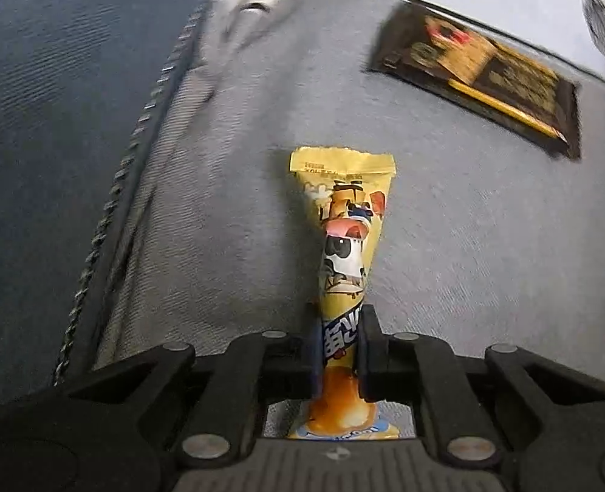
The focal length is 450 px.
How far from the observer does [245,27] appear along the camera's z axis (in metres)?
0.209

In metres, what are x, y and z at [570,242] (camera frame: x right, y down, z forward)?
(0.131, 0.001, 0.196)

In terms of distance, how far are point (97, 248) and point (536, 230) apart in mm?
188

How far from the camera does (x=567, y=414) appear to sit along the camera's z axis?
62 millimetres

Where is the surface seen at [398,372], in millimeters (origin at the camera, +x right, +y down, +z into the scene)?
(21, 29, 97)

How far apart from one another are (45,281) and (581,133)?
0.262 m

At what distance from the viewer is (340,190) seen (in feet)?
0.522

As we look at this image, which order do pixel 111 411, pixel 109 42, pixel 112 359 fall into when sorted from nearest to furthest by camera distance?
pixel 111 411
pixel 109 42
pixel 112 359

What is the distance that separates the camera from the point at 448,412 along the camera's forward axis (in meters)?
0.069

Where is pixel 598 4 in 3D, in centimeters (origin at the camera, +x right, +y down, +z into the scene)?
(23.2, -18.8, 26.3)

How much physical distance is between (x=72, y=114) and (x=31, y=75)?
0.88 inches

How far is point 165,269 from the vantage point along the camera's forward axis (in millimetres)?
171

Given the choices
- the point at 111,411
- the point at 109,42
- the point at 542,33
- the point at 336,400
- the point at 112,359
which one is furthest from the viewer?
the point at 542,33

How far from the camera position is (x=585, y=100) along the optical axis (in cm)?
22.4

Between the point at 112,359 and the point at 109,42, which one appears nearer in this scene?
the point at 109,42

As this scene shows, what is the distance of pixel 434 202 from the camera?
0.193m

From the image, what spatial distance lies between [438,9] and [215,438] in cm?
25.3

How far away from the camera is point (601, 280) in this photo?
0.192 m

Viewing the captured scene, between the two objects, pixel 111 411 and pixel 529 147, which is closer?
pixel 111 411

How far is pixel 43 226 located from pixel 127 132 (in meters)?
0.055

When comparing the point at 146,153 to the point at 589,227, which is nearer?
the point at 146,153

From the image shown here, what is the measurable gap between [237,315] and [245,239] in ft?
0.101

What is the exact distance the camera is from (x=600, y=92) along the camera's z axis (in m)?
0.228
